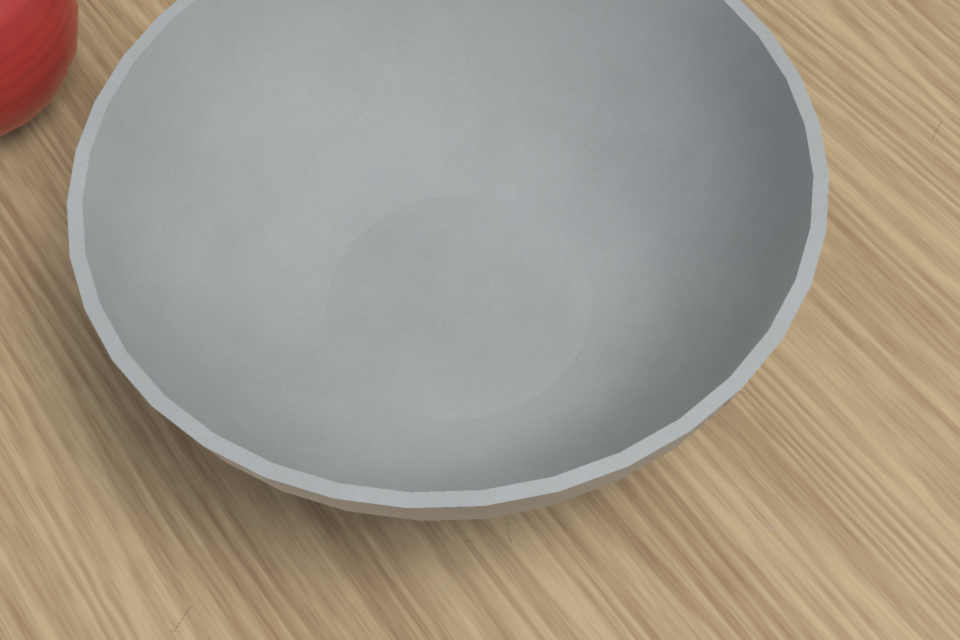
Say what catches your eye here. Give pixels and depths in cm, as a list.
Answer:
- bowl [446, 237]: 34.9 cm

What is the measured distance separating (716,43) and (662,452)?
10.1 centimetres

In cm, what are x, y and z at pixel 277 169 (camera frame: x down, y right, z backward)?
(-3.5, -4.7, -34.7)

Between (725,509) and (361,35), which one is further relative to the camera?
(361,35)

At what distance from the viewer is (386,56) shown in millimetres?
353

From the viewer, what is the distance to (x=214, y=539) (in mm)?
315

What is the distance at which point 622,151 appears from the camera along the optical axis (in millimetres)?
347

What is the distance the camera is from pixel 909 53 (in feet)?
1.242

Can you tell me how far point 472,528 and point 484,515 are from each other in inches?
1.92

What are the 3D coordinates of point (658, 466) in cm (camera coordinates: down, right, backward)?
(3.1, 3.8, -32.0)

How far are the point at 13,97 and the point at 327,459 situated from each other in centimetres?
11.9

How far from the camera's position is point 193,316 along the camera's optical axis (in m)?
0.319

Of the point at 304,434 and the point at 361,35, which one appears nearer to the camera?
the point at 304,434

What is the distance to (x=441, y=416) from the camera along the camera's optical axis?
1.063ft

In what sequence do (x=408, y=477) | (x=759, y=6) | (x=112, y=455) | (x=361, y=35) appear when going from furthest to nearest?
(x=759, y=6), (x=361, y=35), (x=112, y=455), (x=408, y=477)

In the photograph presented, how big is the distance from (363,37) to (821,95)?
0.114 meters

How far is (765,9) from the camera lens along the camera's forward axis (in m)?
0.389

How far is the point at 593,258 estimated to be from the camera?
1.128 feet
